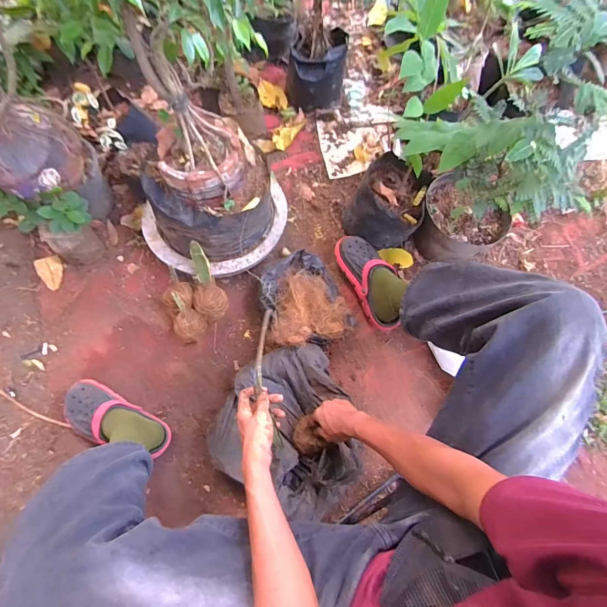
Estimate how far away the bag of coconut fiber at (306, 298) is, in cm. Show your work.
Edge pixels: (301, 249), (300, 344)
Real size ≈ 23.0 cm
Size in the image = √((301 - 300)² + (344 - 249)²) = 95 px
Focal length ≈ 360 px
Depth = focal length · real size / size in the image = 360 · 23.0 / 95 = 87.2 cm
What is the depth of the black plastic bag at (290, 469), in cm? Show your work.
Edge pixels: (291, 346), (291, 520)
Real size ≈ 37.8 cm
Size in the image = 520 - 346 = 174 px
Depth = focal length · real size / size in the image = 360 · 37.8 / 174 = 78.2 cm
